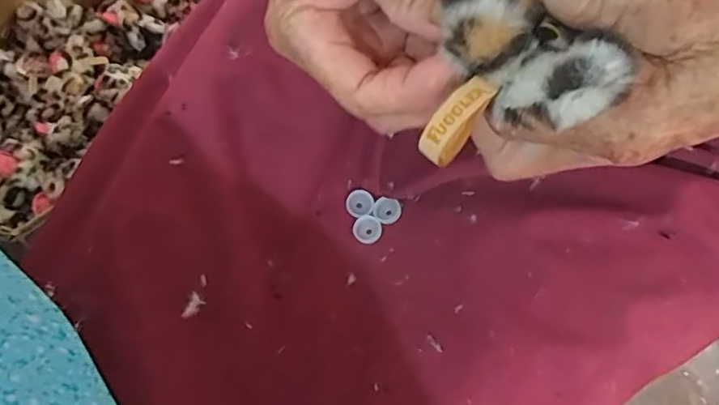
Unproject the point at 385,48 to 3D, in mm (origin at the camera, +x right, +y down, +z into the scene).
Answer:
(11, -69, 249)

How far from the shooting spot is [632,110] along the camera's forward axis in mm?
176

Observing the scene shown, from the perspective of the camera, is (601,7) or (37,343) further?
(601,7)

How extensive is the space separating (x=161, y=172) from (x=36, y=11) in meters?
0.707

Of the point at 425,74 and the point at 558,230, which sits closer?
the point at 425,74

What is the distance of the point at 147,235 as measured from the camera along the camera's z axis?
0.291m

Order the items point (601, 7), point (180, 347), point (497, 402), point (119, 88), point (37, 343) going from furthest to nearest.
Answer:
point (119, 88)
point (180, 347)
point (497, 402)
point (601, 7)
point (37, 343)

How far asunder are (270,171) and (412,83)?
13.1 centimetres

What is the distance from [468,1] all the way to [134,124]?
0.216 meters

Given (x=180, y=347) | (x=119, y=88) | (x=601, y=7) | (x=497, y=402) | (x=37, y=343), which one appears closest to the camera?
(x=37, y=343)

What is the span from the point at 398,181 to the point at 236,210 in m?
0.095

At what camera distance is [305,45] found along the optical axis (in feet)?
0.713

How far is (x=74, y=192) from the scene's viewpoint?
320 mm

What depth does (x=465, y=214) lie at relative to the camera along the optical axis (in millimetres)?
301

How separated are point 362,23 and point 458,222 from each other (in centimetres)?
11.8

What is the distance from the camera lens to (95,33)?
84.2 cm

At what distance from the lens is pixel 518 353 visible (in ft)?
0.867

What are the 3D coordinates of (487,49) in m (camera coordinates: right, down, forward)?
(0.042, -0.051, 0.185)

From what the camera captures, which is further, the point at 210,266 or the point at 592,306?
the point at 210,266

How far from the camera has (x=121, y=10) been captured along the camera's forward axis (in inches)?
32.99

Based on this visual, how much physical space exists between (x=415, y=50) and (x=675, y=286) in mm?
170

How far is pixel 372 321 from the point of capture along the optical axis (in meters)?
0.304

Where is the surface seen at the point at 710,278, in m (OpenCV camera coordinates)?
(0.172, 0.037, 0.273)
